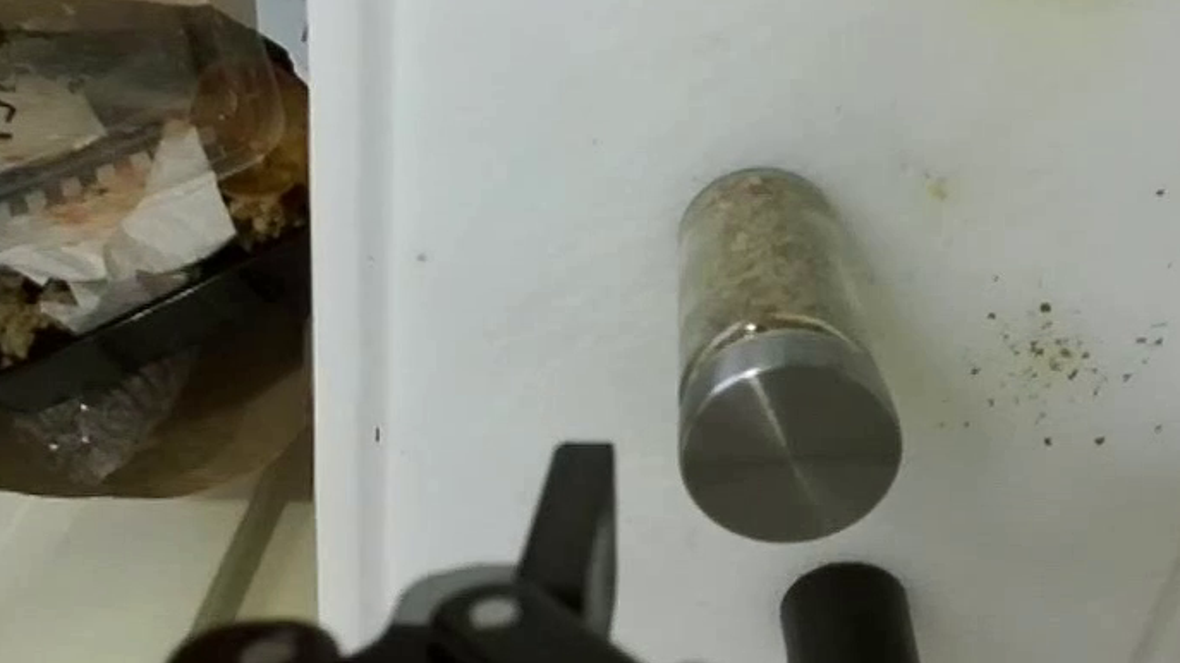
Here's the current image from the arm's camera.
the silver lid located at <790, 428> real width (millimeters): 43
